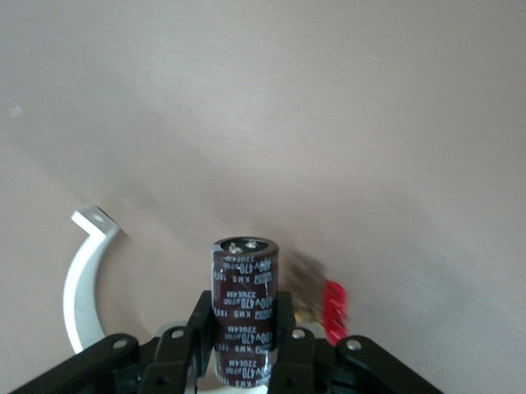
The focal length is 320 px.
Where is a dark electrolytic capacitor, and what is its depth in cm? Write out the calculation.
Location: (243, 260)
Edge pixels: (214, 312), (274, 312)
Span in the image = 274 - 214 = 60 px
Physical span ≈ 2.6 cm
Distance from the camera = focal length * physical span / span in the image = 320 * 2.6 / 60 = 13.9 cm
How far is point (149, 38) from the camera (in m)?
0.221
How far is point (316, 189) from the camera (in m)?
0.222
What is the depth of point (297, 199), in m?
0.224
